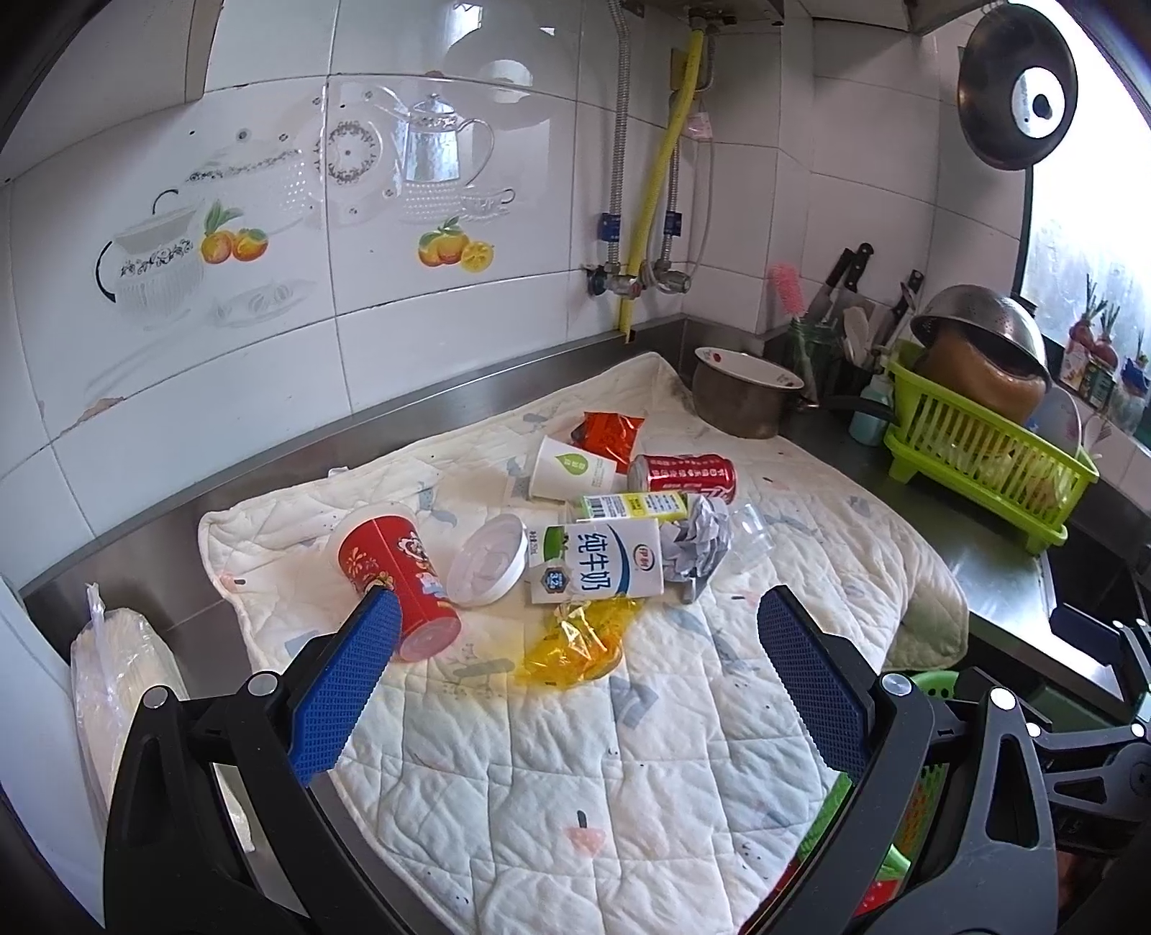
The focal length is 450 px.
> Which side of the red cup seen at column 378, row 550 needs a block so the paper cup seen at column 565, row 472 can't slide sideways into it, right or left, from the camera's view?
right
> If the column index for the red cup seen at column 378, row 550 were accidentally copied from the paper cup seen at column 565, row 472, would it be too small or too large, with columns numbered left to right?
too large
